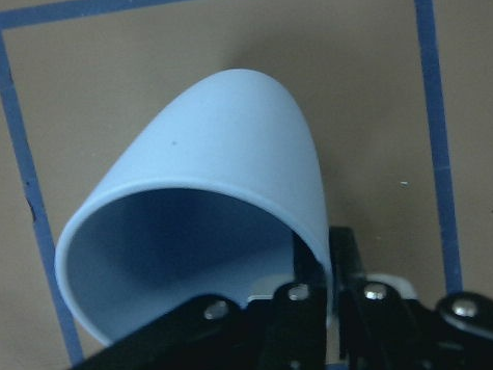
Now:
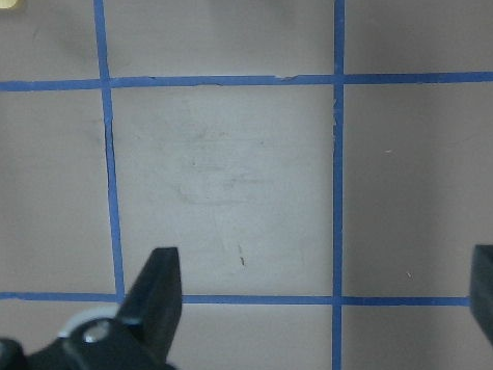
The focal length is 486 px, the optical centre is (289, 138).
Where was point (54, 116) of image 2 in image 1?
out of view
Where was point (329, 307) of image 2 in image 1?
out of view
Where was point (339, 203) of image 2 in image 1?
out of view
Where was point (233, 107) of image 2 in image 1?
out of view
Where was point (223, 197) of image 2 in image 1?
out of view
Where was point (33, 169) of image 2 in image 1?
out of view
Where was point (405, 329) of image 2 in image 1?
out of view
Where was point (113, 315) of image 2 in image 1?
on the gripper
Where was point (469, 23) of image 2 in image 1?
out of view
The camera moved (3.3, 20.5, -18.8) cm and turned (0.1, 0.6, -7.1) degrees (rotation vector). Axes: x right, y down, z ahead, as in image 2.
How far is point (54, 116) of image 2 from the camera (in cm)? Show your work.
Match in image 1: out of view, so can't triangulate
Depth ≈ 50.5 cm
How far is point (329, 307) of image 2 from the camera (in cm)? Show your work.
Match in image 1: out of view, so can't triangulate
Depth ≈ 52.4 cm
